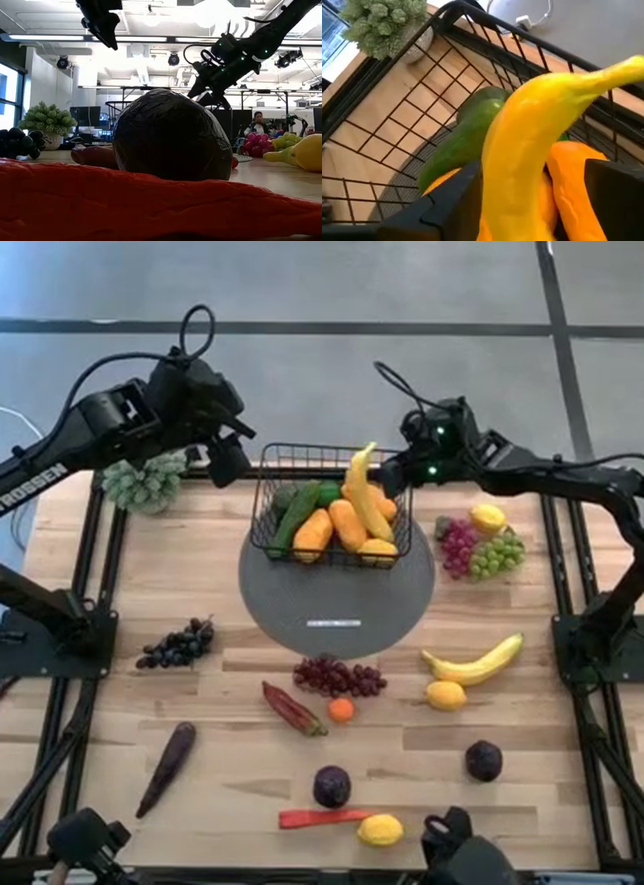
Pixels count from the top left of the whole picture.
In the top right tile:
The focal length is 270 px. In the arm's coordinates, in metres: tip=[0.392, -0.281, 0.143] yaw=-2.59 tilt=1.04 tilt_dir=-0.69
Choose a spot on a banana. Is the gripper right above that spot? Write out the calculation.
Banana: at (530, 142)
Where the gripper would land: (609, 235)
Offset right in the picture ≈ -0.006 m
Offset up in the picture ≈ 0.020 m
Picture right, in the arm's axes = (cos(yaw), sin(yaw)) = (cos(-2.59), sin(-2.59)) = (-0.852, -0.524)
Picture up, in the arm's axes = (-sin(yaw), cos(yaw)) = (0.524, -0.852)
Move = offset right × picture right + offset up × picture up = -0.006 × (-0.852, -0.524) + 0.020 × (0.524, -0.852) = (0.016, -0.014) m
Target = tip + move = (0.392, -0.281) + (0.016, -0.014) = (0.408, -0.295) m
Distance to move = √(0.016² + (-0.014)²) = 0.021 m
Lined up (within 0.02 m)? 0.021 ≥ 0.02, so no
